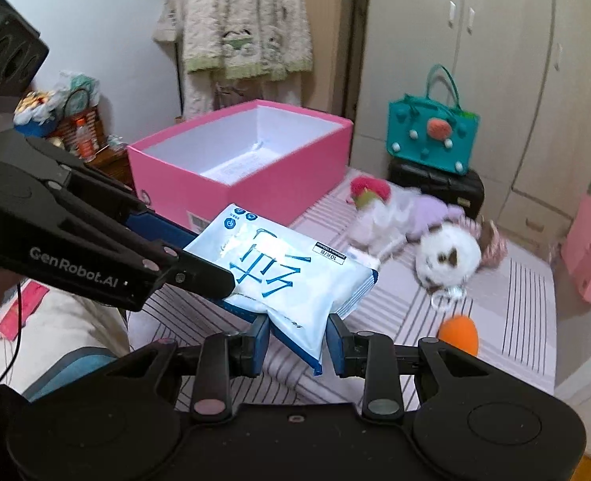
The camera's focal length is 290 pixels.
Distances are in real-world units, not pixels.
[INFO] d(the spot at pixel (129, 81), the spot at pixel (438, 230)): 1533 millimeters
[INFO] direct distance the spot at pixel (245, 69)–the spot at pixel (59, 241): 1068 millimeters
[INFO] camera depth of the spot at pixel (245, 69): 930 millimeters
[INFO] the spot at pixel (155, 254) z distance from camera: 108 millimeters
